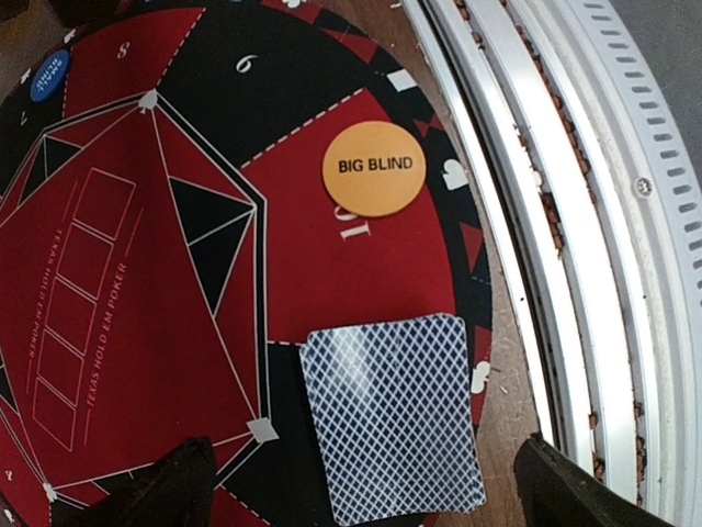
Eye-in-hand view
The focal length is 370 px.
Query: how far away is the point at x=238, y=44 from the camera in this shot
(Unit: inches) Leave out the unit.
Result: 7.2
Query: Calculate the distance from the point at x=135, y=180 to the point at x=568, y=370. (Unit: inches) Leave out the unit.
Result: 10.0
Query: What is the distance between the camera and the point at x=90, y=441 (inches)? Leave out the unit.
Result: 6.9
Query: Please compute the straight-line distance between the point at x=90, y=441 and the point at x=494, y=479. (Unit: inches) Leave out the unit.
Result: 9.4
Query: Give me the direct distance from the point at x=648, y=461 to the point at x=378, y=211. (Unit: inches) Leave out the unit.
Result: 8.3
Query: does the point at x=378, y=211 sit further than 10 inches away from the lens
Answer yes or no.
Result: no
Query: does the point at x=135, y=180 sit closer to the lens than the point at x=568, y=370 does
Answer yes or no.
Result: no
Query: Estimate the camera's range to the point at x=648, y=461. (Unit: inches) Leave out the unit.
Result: 5.9
